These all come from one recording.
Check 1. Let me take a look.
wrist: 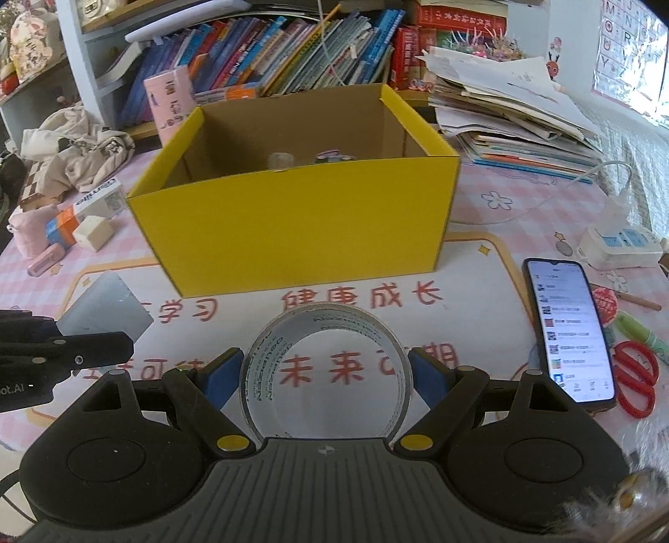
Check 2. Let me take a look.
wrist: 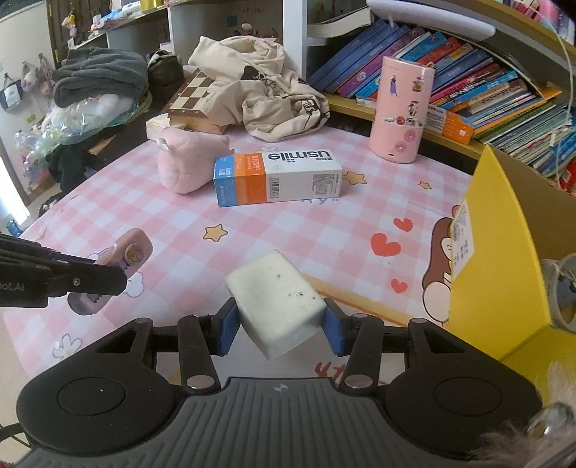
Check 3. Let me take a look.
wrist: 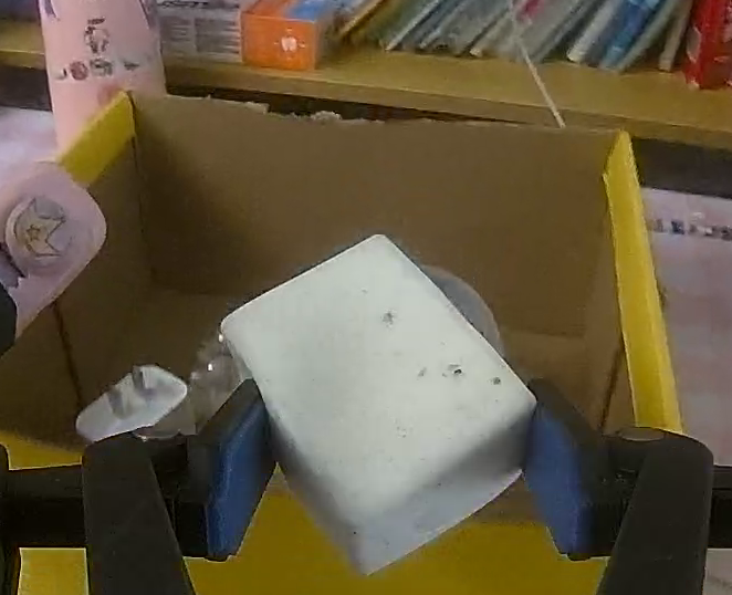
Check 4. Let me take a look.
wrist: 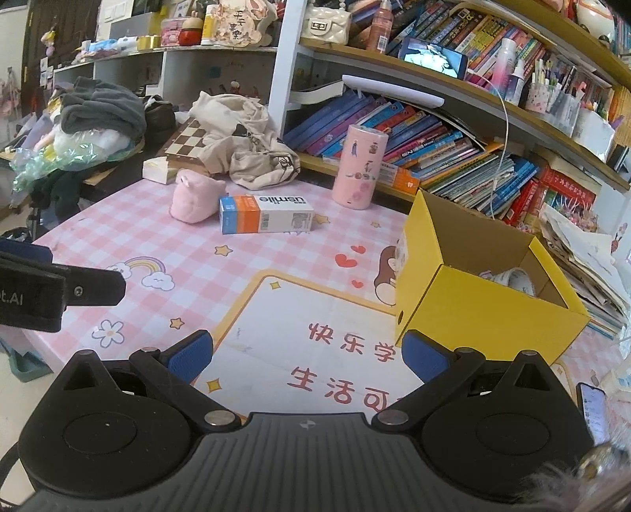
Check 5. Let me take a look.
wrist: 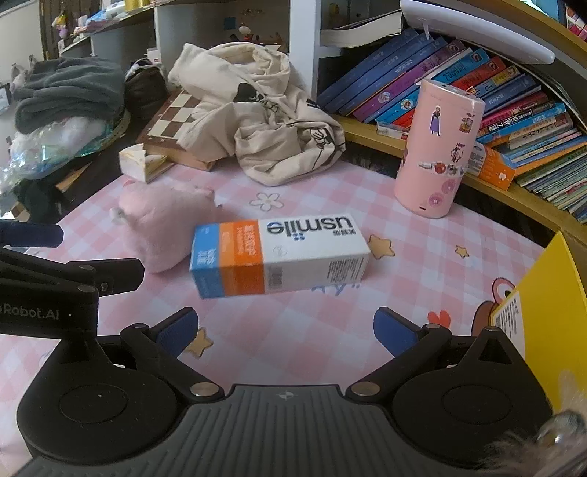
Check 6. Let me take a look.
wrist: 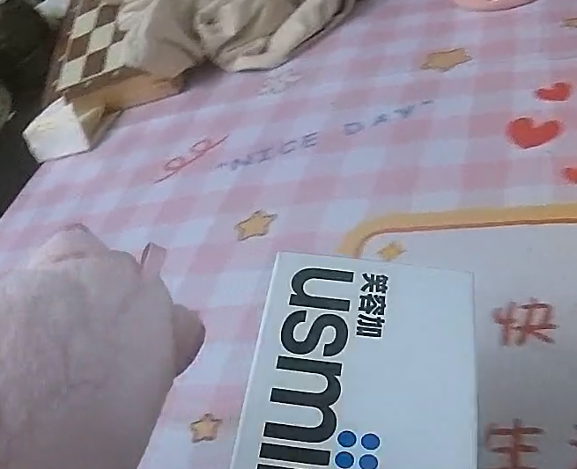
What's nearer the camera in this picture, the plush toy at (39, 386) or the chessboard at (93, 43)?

The plush toy is nearer the lens.

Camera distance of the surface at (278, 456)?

11.9 cm.

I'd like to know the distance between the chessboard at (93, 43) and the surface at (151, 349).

About 56.1 cm apart.

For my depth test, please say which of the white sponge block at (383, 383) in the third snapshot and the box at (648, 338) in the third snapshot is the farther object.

The box, by depth.

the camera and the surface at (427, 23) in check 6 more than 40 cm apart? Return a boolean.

true

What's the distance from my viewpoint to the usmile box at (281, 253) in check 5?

Close to 21.6 cm.

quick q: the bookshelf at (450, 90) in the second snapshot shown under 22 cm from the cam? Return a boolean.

false

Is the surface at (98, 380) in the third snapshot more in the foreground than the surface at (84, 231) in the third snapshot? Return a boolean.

false

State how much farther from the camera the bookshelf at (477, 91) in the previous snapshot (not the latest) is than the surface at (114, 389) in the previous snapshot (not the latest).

Roughly 24.9 cm farther from the camera.

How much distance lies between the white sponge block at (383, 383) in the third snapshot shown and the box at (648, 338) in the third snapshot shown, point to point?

Just about 13.9 cm.

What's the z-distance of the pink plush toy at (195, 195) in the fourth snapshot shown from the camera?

40.7 cm or so.

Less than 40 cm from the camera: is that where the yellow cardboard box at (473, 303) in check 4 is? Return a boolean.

true

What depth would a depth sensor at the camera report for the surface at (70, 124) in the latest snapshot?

Its depth is about 59.0 cm.

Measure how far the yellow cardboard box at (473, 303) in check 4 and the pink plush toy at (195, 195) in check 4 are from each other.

roughly 38.8 cm

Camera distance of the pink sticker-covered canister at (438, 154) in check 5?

26.0 cm from the camera.

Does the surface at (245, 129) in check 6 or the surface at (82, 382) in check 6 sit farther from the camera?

The farther one is the surface at (245, 129) in check 6.

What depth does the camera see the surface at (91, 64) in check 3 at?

Looks like 51.3 cm.

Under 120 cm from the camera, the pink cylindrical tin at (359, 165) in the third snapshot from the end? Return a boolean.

true

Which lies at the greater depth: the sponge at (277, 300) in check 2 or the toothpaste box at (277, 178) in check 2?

The toothpaste box is more distant.

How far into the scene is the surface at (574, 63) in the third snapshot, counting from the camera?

Around 60.8 cm.

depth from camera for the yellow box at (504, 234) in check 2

Maybe 14.1 cm.

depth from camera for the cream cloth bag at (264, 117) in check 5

34.7 cm, roughly.

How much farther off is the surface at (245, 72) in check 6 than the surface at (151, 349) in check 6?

It's 44.7 cm deeper.

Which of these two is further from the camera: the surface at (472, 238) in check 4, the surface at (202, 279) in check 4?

That would be the surface at (472, 238) in check 4.

